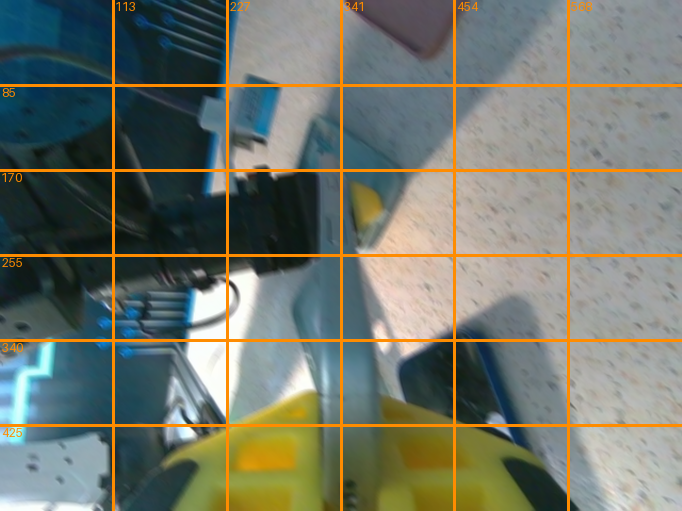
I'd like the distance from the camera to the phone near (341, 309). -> Maybe 7.6 centimetres.
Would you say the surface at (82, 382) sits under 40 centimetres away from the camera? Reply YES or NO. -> NO
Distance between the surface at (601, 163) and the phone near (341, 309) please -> The distance is about 17.7 centimetres.
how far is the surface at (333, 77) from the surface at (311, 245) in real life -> Approximately 20.8 centimetres.
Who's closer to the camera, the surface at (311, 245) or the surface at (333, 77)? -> The surface at (311, 245), it seems.
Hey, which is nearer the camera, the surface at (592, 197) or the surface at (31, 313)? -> The surface at (592, 197) is in front.
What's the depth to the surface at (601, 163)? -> It's roughly 19.4 centimetres from the lens.
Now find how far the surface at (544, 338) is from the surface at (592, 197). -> Around 7.2 centimetres, point to point.
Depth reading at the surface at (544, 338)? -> Depth: 20.9 centimetres.
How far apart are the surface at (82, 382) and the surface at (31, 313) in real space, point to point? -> The distance is about 59.2 centimetres.
